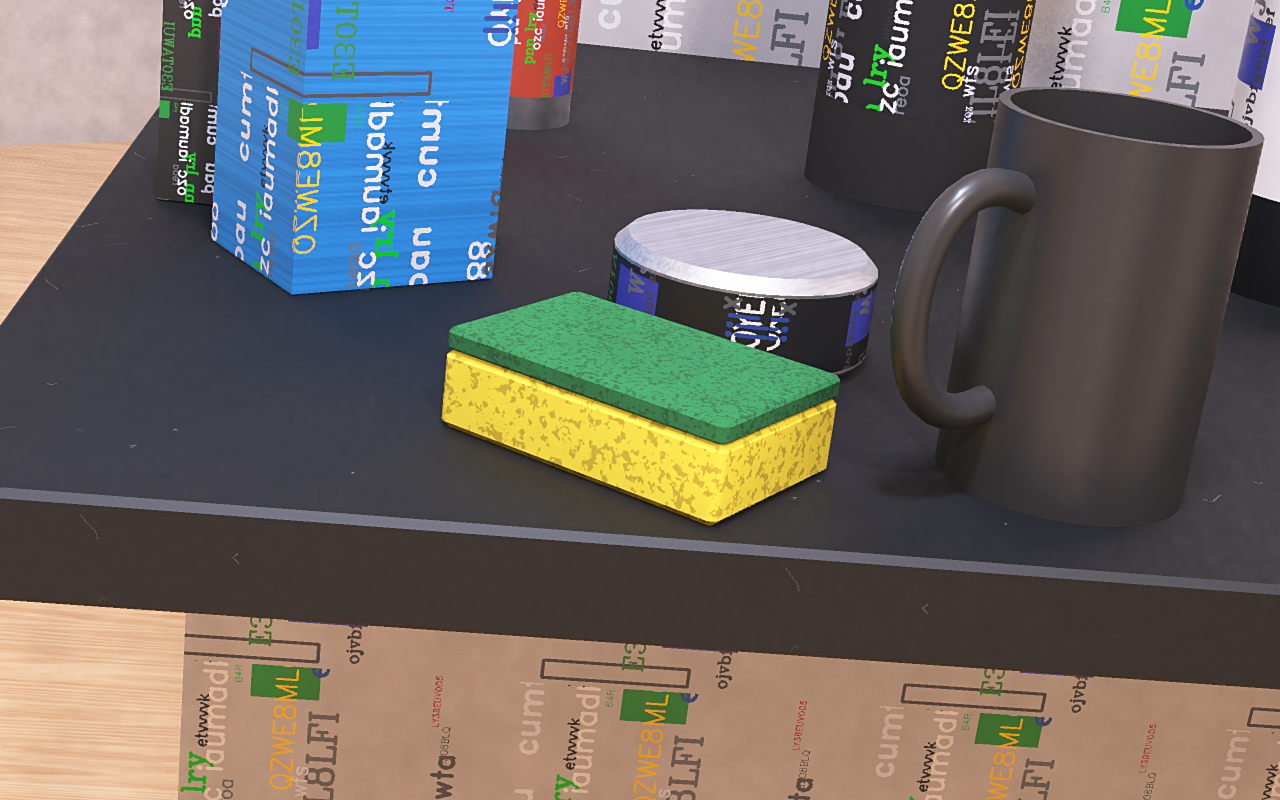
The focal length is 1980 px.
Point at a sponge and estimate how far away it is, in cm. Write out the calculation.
Location: (640, 404)
Edge pixels: (448, 345), (825, 467)
Apparent size = √((825 − 448)² + (467 − 345)²) = 396 px
True size ≈ 10.8 cm
Distance from the camera = focal length × true size ÷ apparent size = 1980 × 10.8 ÷ 396 = 54.0 cm
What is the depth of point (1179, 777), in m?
1.350
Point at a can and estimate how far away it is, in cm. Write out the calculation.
Location: (750, 282)
Edge pixels: (618, 232), (871, 317)
Apparent size = √((871 − 618)² + (317 − 232)²) = 267 px
True size ≈ 8.4 cm
Distance from the camera = focal length × true size ÷ apparent size = 1980 × 8.4 ÷ 267 = 62.3 cm
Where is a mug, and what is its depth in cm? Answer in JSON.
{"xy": [1080, 302], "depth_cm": 51.5}
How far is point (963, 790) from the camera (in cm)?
134.1
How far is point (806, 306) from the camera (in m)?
0.600
